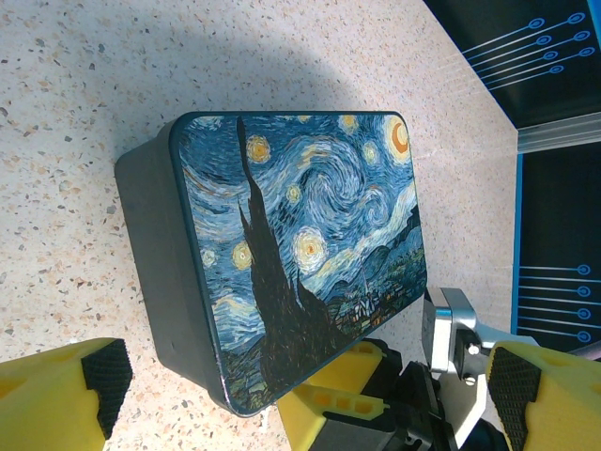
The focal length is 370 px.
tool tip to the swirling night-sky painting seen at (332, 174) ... 11.9 centimetres.
